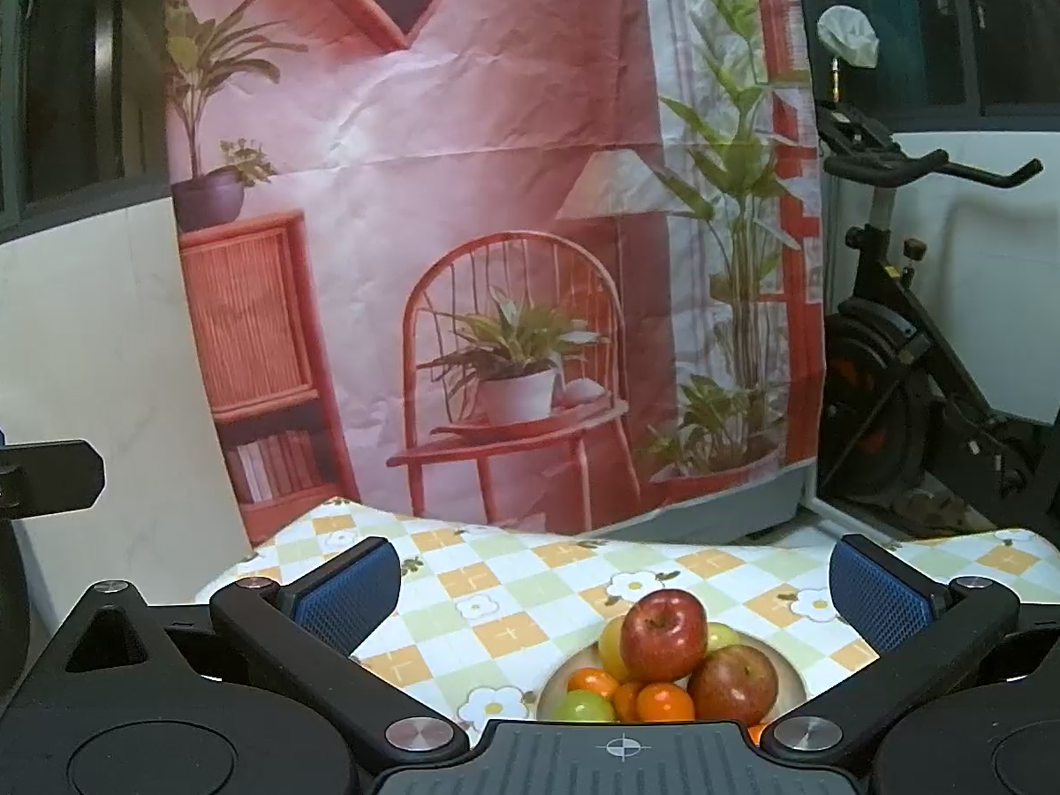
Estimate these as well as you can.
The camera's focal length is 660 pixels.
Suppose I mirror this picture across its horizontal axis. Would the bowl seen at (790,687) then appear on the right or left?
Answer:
right
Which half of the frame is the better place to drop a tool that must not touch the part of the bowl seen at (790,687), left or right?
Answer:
left
